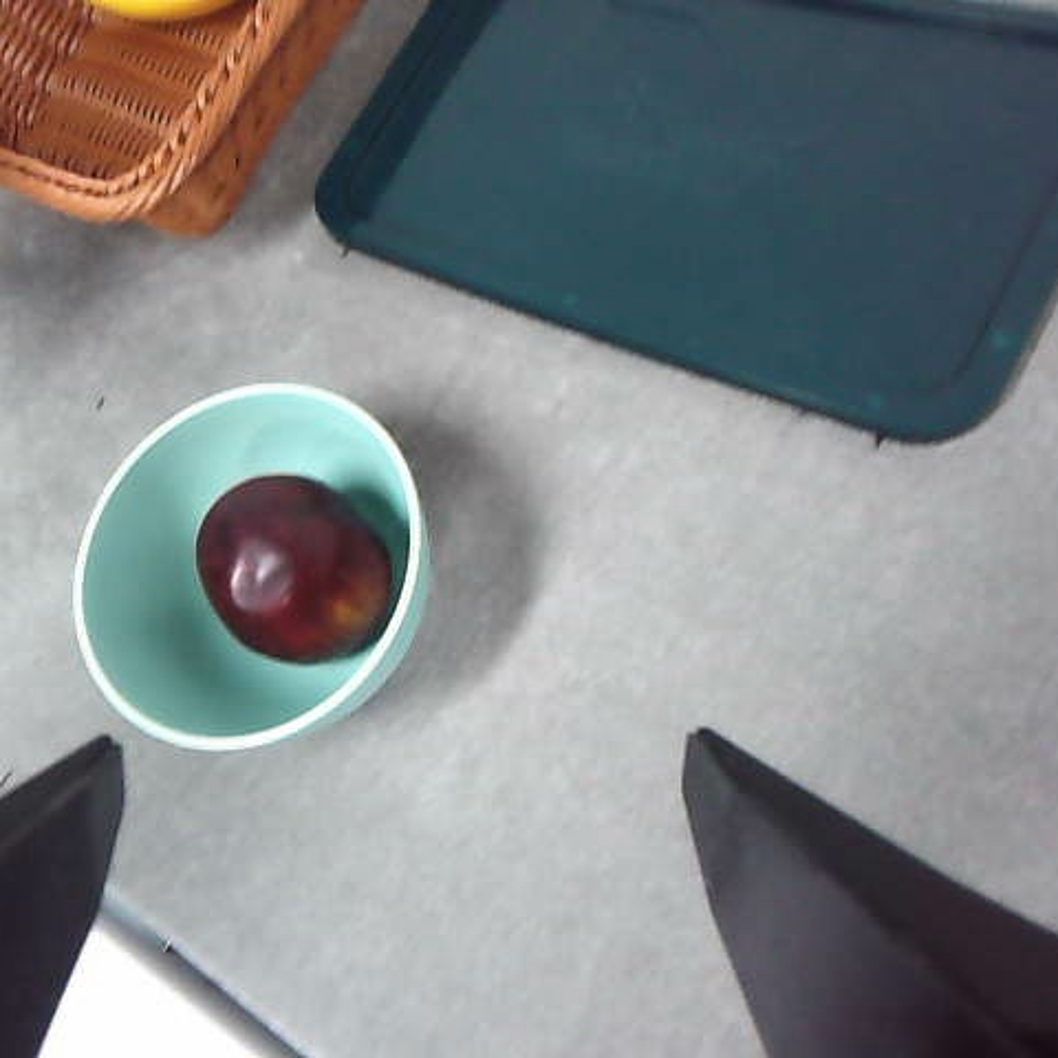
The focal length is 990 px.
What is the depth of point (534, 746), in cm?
31.5
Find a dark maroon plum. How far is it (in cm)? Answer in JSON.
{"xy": [294, 571], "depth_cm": 30.2}
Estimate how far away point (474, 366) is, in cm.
36.8
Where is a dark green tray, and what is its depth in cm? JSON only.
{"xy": [818, 208], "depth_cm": 34.1}
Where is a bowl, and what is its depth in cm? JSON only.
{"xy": [162, 660], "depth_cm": 32.7}
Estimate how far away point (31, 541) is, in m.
0.41
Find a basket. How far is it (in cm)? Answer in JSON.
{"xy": [104, 115], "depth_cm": 47.1}
